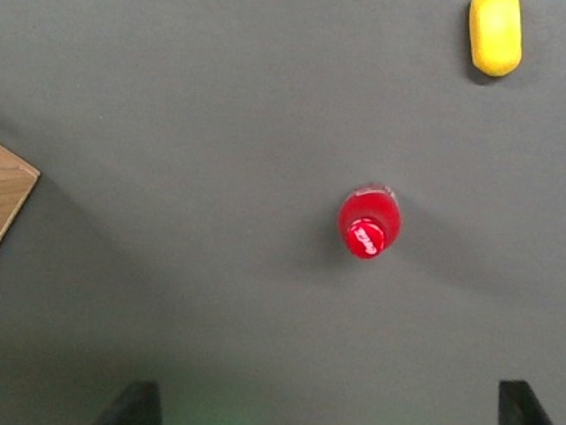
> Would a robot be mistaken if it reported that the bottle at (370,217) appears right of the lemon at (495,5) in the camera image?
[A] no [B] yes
B
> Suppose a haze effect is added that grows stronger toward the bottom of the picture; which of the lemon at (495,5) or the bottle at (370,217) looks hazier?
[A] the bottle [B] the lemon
A
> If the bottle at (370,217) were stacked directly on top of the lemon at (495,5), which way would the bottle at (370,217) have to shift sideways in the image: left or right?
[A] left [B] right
B
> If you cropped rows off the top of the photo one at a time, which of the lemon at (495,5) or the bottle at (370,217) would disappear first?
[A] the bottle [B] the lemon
B
